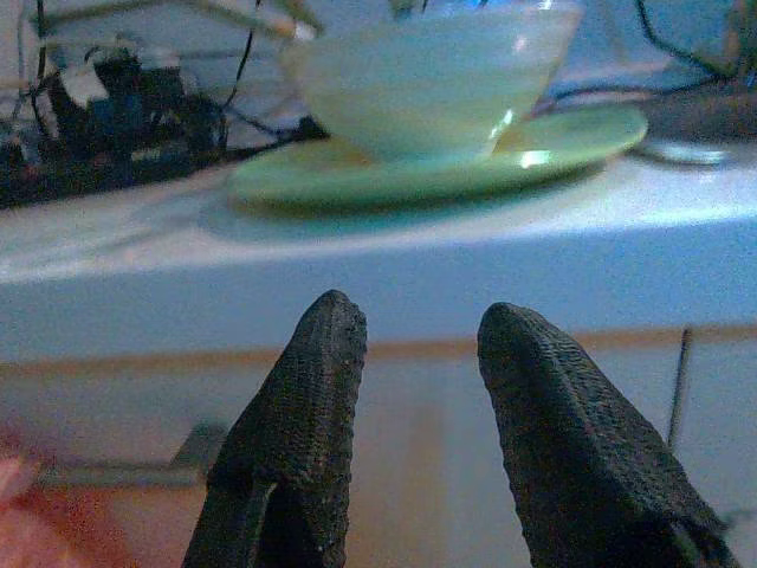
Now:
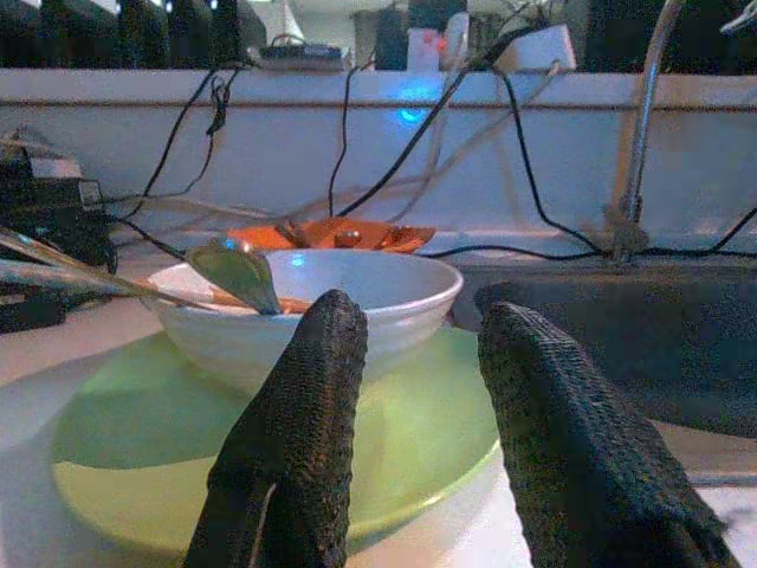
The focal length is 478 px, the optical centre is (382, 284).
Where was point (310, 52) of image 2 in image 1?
out of view
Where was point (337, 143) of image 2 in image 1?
out of view
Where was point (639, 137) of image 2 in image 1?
out of view
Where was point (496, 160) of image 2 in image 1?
out of view
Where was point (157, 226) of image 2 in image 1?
[253, 111]
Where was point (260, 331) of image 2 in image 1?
[399, 47]
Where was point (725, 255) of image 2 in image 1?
out of view
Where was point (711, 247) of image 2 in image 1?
out of view
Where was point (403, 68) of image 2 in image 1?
out of view
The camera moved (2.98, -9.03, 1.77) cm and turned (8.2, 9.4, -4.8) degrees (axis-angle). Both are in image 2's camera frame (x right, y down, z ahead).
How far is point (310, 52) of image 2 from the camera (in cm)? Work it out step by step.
Same point in image 1: out of view, so can't triangulate
Depth ≈ 55.8 cm
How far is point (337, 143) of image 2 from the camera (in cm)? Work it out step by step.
Same point in image 1: out of view, so can't triangulate
Depth ≈ 62.8 cm
